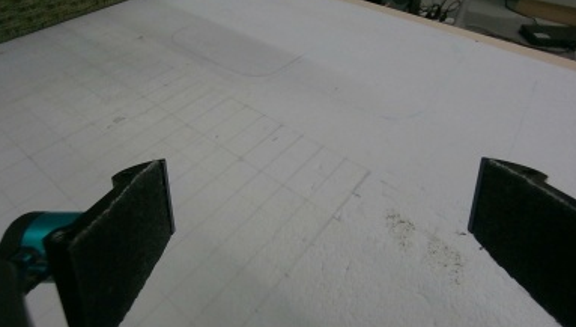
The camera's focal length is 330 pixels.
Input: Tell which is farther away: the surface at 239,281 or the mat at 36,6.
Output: the mat at 36,6
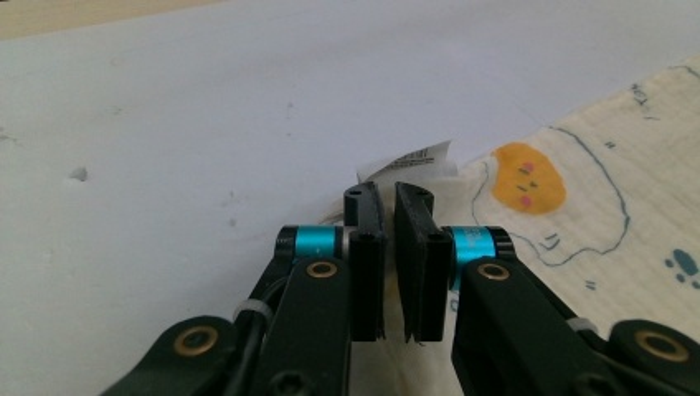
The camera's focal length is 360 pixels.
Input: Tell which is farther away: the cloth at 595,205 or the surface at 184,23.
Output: the surface at 184,23
